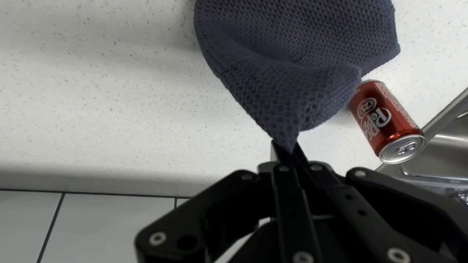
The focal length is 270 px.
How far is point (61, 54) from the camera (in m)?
0.297
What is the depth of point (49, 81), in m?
0.321
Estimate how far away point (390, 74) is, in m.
0.368
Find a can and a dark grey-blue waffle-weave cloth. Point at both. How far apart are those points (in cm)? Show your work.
Can: at (393, 134), depth ≈ 31.0 cm
Dark grey-blue waffle-weave cloth: at (291, 50), depth ≈ 26.1 cm
Gap across the image ≈ 15.3 cm
Depth gap = 31.0 - 26.1 = 4.9 cm
Straight-line distance = √(gap across the image² + depth gap²) = √(15.3² + 4.9²) = 16.1 cm
